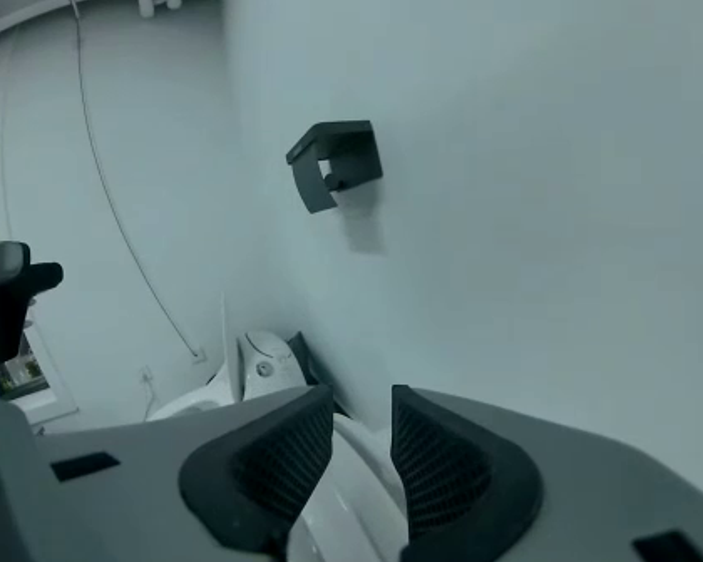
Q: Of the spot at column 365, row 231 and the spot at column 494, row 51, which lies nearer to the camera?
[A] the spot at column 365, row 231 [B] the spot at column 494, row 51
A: [B]
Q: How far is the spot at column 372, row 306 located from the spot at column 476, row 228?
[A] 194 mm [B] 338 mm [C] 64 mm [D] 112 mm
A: [B]
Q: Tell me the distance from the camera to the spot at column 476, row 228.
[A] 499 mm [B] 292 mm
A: [B]
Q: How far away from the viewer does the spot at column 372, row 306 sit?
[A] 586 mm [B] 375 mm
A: [A]
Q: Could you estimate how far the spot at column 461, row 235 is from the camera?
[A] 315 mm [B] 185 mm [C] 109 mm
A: [A]
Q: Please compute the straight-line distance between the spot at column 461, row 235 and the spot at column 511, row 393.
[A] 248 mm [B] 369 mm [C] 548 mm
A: [A]
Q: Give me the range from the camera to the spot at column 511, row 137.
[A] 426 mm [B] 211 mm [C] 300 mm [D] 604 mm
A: [B]
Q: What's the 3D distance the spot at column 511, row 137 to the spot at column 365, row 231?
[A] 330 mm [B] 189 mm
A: [A]
